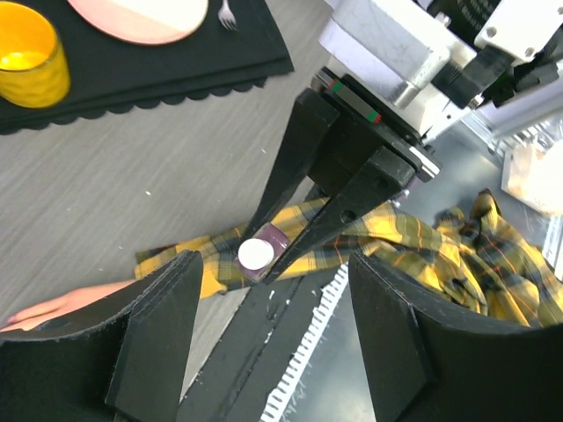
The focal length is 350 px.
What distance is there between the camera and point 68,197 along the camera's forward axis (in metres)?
0.431

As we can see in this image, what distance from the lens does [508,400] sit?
5.3 centimetres

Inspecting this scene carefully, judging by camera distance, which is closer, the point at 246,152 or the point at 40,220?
the point at 40,220

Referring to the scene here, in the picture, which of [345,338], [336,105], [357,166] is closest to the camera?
[336,105]

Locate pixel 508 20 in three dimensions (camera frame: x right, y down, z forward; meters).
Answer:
(0.071, -0.061, 0.108)

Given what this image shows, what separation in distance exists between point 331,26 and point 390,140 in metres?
0.065

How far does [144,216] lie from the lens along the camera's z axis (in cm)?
46.0

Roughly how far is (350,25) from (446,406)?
0.371ft

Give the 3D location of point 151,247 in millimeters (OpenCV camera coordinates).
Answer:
(-172, 46, 454)

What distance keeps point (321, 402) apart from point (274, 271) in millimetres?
359

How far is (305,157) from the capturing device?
0.188 meters

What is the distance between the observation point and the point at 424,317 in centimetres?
7.3

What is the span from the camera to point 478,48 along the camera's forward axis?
116 millimetres

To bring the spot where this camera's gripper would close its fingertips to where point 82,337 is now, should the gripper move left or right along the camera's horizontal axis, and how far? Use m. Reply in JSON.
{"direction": "left", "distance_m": 0.031}

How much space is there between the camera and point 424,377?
0.241ft

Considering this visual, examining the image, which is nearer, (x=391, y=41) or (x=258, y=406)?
(x=391, y=41)

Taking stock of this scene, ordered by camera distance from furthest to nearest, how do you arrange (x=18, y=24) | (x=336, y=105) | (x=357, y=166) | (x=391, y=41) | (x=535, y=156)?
(x=535, y=156)
(x=18, y=24)
(x=357, y=166)
(x=336, y=105)
(x=391, y=41)

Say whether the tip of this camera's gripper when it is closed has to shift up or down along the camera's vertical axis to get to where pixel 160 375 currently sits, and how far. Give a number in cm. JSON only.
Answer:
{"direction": "down", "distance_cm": 2.8}

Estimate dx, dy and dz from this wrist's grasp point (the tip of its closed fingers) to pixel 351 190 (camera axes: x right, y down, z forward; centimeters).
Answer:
(3.9, -3.0, 3.1)

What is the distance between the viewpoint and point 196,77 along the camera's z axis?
0.525m

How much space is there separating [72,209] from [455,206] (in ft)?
2.118

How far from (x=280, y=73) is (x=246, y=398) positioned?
50.2 cm

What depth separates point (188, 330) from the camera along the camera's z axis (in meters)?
0.127

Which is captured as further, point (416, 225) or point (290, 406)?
point (416, 225)

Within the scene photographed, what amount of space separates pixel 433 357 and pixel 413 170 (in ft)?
0.363

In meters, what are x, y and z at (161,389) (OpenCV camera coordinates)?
(-0.034, 0.050, 0.098)

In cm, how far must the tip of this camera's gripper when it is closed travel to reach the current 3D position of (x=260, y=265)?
2.5
